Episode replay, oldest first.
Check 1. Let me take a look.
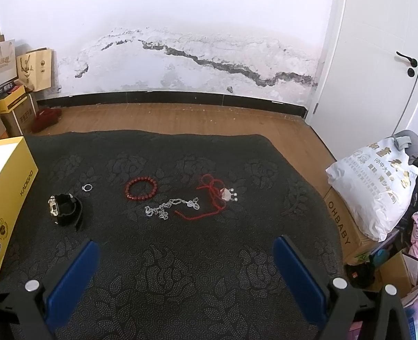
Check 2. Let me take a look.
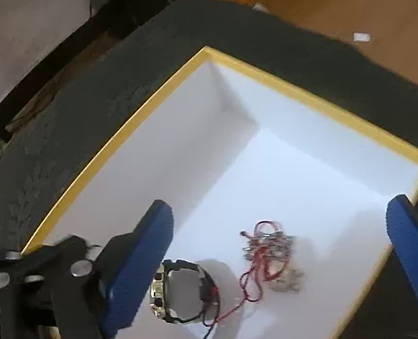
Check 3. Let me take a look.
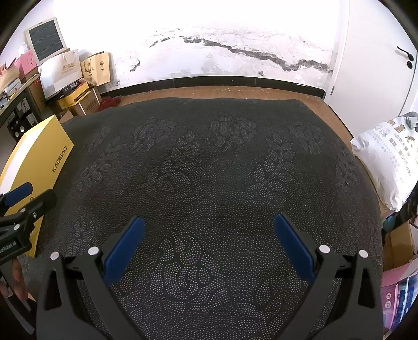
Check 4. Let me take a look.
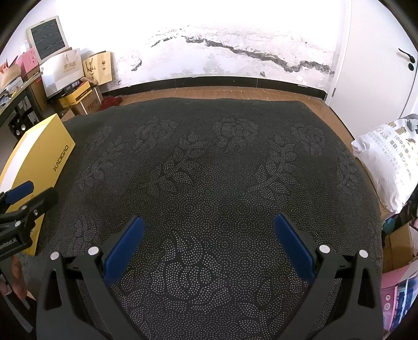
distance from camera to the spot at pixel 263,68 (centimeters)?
121.6 centimetres

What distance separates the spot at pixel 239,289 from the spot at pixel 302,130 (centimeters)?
32.1 centimetres

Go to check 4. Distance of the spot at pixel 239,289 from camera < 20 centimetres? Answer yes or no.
yes

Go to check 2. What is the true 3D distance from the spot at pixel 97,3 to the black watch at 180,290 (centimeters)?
120.5 centimetres

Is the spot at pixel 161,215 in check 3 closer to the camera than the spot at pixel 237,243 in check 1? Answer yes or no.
yes

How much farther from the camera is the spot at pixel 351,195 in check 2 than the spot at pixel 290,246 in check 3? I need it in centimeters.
22.0 centimetres

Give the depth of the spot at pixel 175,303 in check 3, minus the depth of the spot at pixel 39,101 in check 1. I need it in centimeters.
-125.9 centimetres

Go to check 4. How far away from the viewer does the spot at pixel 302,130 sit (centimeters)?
30.0 centimetres

